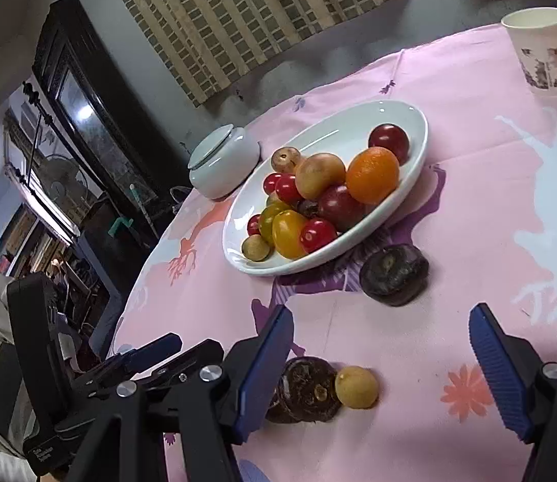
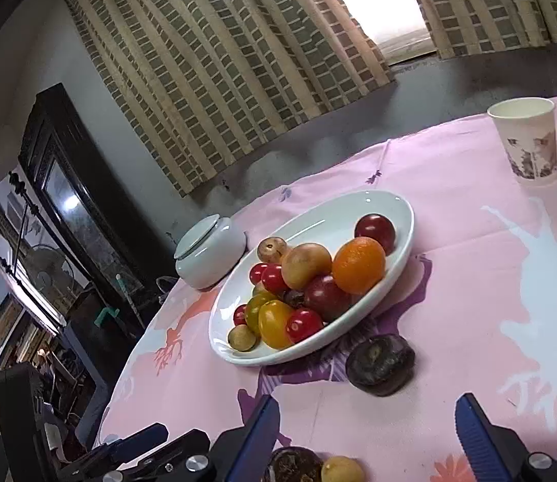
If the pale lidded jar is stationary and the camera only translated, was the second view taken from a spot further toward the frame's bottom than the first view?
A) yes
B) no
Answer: B
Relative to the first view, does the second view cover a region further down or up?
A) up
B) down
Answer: A
